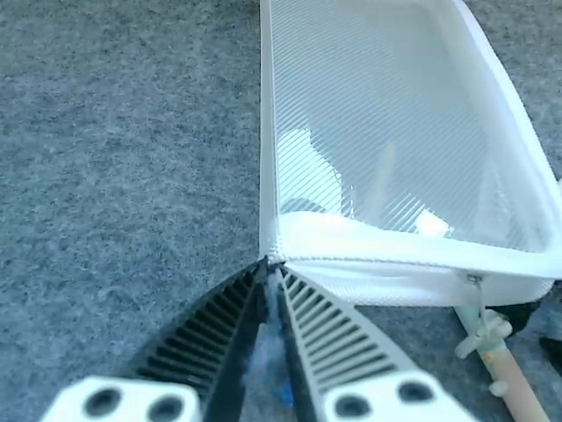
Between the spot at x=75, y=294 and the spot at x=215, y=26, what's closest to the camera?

The spot at x=75, y=294

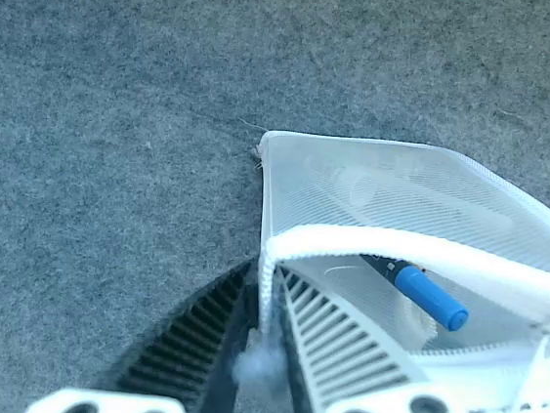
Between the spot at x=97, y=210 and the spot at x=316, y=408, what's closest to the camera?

The spot at x=316, y=408

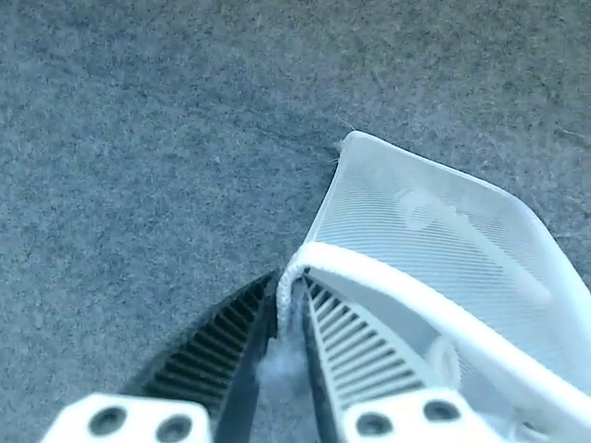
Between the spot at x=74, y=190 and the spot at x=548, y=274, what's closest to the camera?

The spot at x=548, y=274

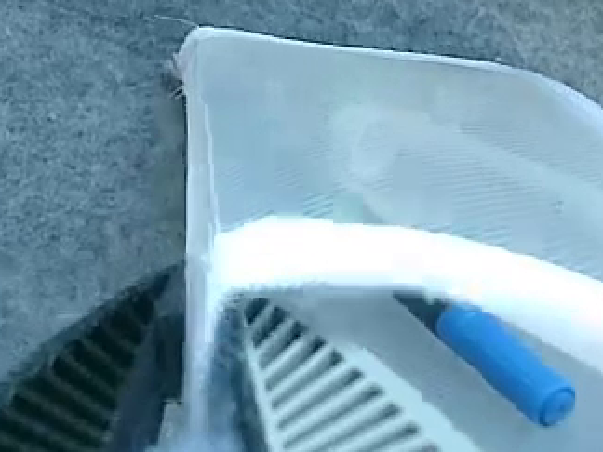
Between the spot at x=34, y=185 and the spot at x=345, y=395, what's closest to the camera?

The spot at x=345, y=395

